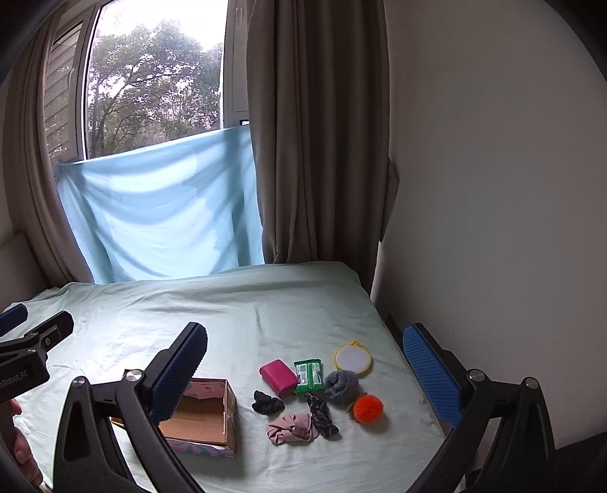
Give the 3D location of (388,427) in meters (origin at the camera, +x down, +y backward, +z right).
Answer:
(0.435, -0.457, 0.220)

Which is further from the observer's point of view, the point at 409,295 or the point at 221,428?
the point at 409,295

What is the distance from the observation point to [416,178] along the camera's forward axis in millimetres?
733

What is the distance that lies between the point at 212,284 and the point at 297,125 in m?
0.694

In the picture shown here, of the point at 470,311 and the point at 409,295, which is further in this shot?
the point at 409,295

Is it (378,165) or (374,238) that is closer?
(378,165)

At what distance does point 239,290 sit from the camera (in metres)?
0.888

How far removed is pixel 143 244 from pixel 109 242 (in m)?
0.262

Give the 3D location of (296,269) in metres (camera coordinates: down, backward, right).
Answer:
(0.046, -0.982, -0.028)

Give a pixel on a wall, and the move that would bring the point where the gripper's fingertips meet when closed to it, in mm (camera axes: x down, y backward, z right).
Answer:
(493,227), offset (-113, -304, 471)

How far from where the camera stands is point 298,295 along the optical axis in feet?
2.931

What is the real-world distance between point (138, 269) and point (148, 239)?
0.237 m

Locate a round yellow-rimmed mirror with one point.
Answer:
(353, 358)

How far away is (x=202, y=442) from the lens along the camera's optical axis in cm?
35.1

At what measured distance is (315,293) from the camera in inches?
35.43

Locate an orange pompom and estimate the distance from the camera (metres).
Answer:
(368, 409), 0.463 metres

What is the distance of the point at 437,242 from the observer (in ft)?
2.211

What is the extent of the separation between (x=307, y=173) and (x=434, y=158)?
1.582 ft

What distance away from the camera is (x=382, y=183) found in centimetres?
89.8

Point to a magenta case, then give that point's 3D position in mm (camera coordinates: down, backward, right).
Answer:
(279, 375), at (318, -577, -65)

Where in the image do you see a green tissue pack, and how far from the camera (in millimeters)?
(309,374), 592 millimeters

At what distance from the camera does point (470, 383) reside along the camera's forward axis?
0.196ft

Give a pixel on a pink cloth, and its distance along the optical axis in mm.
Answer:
(292, 427), 457 mm
